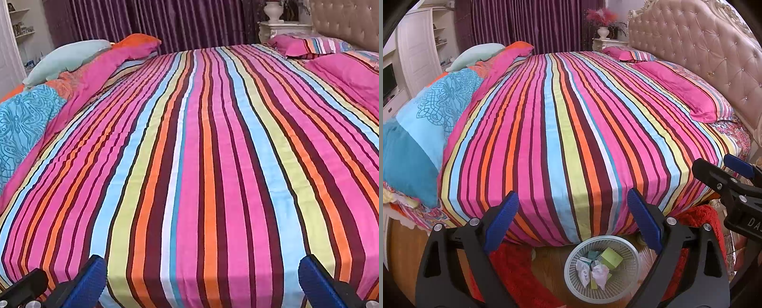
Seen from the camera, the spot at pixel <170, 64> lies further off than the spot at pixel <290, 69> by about 14.1 inches.
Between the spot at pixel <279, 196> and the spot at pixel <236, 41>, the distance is 107.4 inches.
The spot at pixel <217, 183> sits 14.5 inches from the camera.
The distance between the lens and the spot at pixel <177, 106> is 26.0 inches.
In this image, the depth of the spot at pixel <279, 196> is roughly 12.5 inches.
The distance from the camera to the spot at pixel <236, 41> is 102.4 inches.
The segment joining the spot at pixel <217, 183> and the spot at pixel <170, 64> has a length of 39.9 inches.
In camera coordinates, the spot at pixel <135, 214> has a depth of 13.6 inches.
